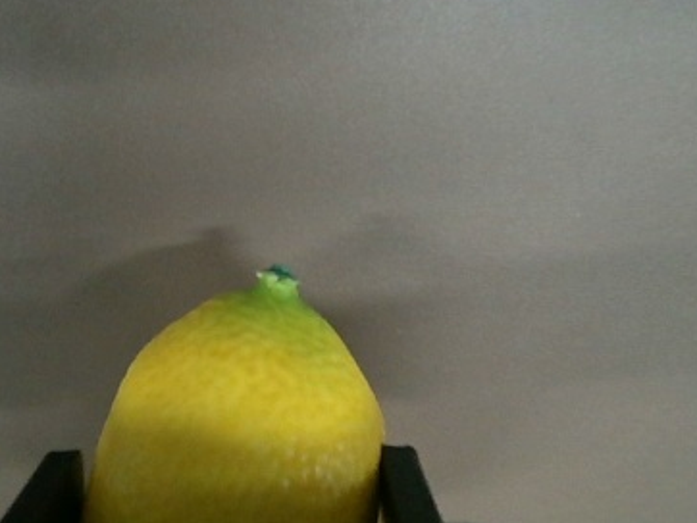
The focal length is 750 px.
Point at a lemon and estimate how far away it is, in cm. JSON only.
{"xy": [230, 514], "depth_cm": 12.7}
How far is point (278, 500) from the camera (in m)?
0.129
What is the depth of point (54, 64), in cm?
17.1
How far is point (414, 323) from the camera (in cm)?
19.5
